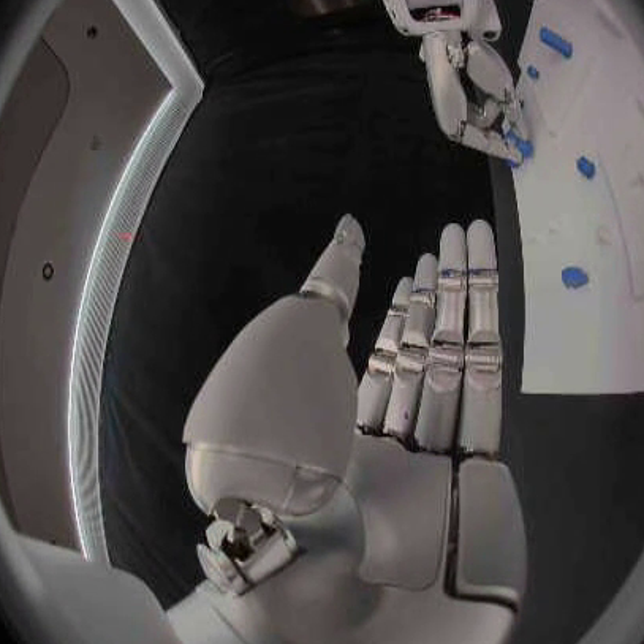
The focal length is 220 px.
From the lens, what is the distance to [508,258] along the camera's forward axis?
0.833 feet

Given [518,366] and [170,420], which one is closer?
[518,366]

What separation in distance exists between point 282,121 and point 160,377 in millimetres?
1101

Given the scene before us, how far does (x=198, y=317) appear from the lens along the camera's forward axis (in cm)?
76.1

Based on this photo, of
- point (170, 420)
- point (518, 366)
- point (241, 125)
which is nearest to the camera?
point (518, 366)

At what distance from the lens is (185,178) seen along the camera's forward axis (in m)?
0.949

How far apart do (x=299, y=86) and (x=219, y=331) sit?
1139mm

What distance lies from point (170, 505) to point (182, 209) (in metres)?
1.052

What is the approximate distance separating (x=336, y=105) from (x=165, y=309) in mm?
1097

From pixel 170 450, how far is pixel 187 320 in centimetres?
41.6

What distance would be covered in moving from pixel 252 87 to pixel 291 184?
851mm

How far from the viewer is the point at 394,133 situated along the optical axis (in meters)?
0.746

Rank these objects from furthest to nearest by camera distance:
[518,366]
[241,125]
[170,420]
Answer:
[241,125], [170,420], [518,366]

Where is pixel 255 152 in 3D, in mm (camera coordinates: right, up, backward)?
(-327, 640, -890)

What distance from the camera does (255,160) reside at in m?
0.878

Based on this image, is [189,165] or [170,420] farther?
[189,165]

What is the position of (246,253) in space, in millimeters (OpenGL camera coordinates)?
(-287, 202, -778)

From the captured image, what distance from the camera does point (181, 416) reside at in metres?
0.695

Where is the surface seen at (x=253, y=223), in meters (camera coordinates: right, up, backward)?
(-0.270, 0.306, -0.800)

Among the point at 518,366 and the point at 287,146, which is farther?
the point at 287,146

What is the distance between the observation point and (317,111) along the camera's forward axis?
87.3 cm

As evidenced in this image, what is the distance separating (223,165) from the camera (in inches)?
35.85

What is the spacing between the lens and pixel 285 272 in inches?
28.89
